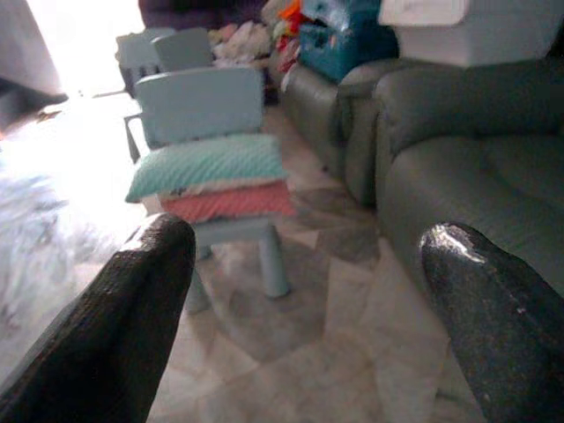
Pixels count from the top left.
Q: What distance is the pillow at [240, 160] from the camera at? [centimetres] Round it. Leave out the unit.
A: 98
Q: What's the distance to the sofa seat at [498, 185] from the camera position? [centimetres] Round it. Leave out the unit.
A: 83
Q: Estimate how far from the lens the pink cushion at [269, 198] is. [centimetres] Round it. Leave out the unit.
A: 102
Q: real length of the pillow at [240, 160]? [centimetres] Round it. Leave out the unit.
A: 40
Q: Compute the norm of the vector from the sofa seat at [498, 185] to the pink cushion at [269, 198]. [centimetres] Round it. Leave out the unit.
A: 57
